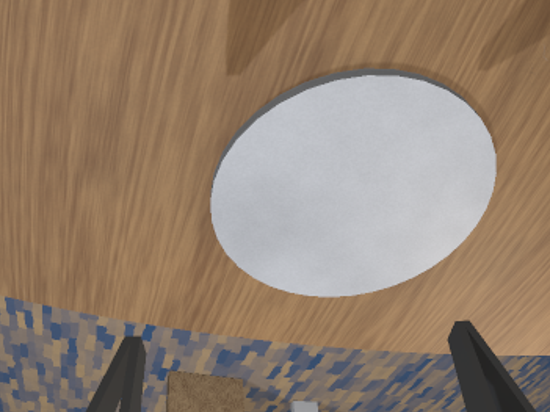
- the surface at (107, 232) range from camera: 16.7 centimeters
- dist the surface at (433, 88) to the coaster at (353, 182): 3.8 centimeters
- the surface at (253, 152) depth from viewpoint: 14.5 centimeters
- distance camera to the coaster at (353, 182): 15.6 centimeters
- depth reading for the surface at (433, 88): 13.5 centimeters
